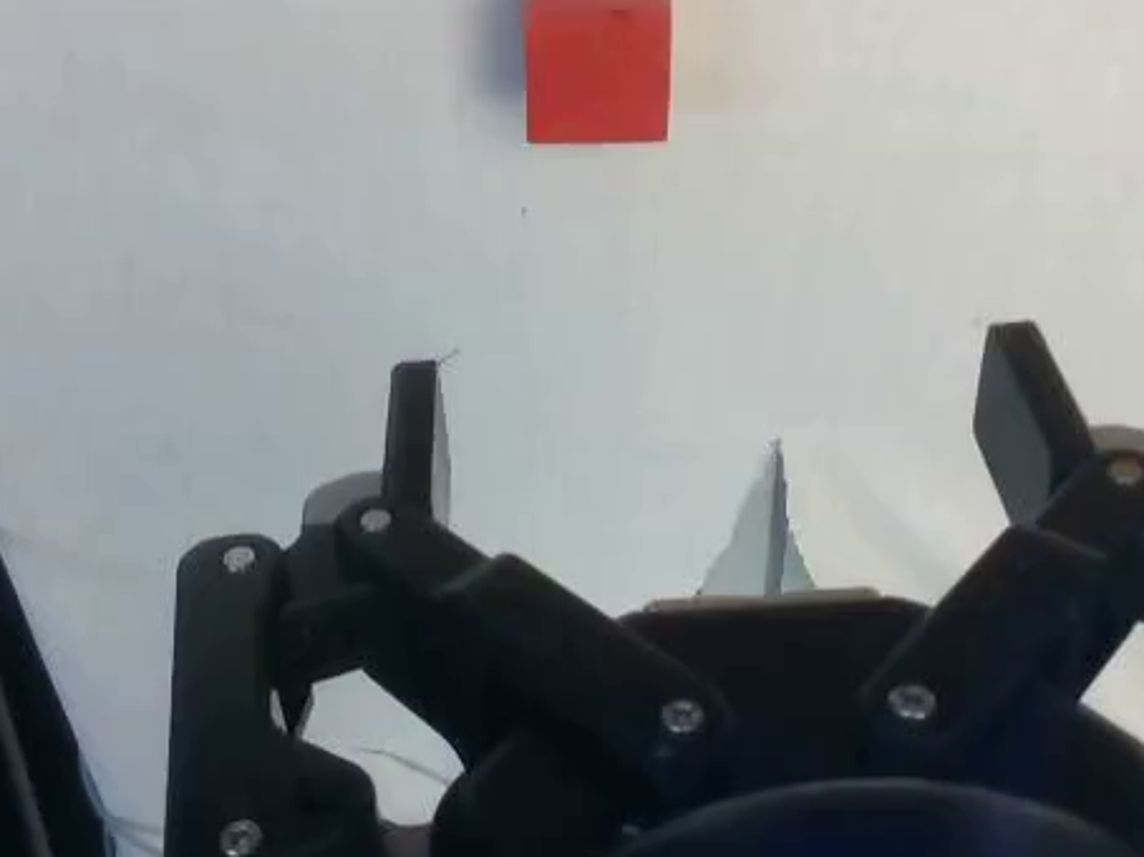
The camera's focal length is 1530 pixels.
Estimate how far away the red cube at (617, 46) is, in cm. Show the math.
Actual size ~ 4.8 cm
Edge pixels: (525, 46), (671, 46)
Size in the image = 671 - 525 = 146 px
Distance from the camera = focal length * actual size / size in the image = 1530 * 4.8 / 146 = 50.3 cm
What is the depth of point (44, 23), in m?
0.558
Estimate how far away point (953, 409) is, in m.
0.677
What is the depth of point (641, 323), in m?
0.646
